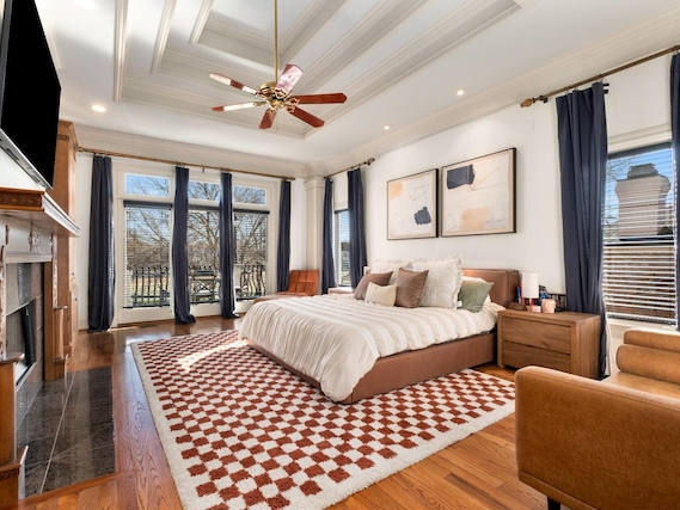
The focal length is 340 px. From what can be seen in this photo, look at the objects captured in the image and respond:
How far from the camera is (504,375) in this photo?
3226 millimetres

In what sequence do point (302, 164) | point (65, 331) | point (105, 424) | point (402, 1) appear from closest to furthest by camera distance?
point (105, 424), point (402, 1), point (65, 331), point (302, 164)

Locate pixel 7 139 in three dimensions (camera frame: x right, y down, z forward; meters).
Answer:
(-1.70, -0.59, 1.65)

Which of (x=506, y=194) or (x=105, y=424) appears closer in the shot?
(x=105, y=424)

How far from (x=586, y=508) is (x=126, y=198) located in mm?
6138

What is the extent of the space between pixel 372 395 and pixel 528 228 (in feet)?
8.06

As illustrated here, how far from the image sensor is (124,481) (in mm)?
1633

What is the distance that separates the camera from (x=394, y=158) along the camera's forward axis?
5326 mm

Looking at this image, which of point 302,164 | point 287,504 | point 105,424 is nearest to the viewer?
point 287,504

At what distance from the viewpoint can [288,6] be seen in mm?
3091

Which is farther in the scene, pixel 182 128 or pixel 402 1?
pixel 182 128

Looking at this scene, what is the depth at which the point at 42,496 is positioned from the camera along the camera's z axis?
4.96ft

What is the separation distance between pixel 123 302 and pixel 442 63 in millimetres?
5526

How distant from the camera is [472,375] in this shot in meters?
3.21

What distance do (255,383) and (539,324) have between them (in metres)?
2.57

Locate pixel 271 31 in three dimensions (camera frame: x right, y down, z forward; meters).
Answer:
(-0.71, -2.32, 3.48)

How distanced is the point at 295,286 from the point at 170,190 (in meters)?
2.81

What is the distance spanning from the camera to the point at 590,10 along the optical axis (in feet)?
8.96

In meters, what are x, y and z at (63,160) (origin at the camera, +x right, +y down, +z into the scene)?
(-3.04, -1.04, 3.58)

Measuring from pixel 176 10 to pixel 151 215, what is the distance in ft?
11.3

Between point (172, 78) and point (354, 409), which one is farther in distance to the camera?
point (172, 78)

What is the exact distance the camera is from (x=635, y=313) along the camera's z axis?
9.95ft

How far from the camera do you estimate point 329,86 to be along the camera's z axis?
4.07 m
